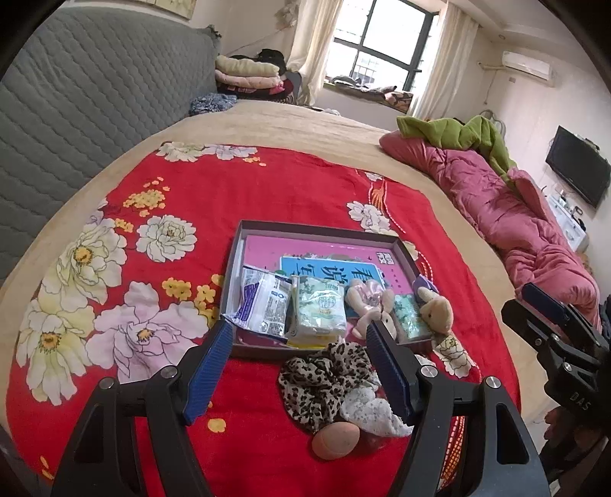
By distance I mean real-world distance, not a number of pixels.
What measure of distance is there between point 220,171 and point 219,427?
0.510m

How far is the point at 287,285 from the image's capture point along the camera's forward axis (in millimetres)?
313

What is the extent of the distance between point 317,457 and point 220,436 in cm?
10.1

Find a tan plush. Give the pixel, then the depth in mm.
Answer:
(435,312), 265 mm

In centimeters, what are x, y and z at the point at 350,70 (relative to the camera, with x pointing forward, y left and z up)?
(249.0, -69.9, 272.5)

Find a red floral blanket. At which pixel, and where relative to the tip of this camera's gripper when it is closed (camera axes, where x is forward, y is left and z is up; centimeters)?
(267, 191), offset (36.1, 7.2, 18.7)

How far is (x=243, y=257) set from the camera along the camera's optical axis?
0.357 metres

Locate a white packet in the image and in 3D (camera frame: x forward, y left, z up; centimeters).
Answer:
(264, 302), at (27.2, 4.4, -4.7)

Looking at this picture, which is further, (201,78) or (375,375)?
(201,78)

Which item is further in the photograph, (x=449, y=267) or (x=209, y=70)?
(x=209, y=70)

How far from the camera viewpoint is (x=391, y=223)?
51.4 centimetres

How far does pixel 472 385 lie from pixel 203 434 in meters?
0.231

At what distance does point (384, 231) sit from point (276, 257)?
0.259 meters

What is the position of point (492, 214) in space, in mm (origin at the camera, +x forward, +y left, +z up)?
(656, -719, 180)

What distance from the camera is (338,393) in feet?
0.685

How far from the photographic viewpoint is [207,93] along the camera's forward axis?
1.159 metres

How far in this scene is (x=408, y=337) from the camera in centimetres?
26.9

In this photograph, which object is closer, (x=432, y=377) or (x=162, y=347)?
(x=432, y=377)

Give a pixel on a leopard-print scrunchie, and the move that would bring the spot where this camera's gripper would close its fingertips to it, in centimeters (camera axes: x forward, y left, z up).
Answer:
[321,379], offset (8.4, -2.0, -8.1)

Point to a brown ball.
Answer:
[336, 440]

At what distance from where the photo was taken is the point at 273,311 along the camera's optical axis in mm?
265

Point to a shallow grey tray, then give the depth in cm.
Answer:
(321, 229), 41.1 cm

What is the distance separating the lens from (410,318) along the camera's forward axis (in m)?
0.287
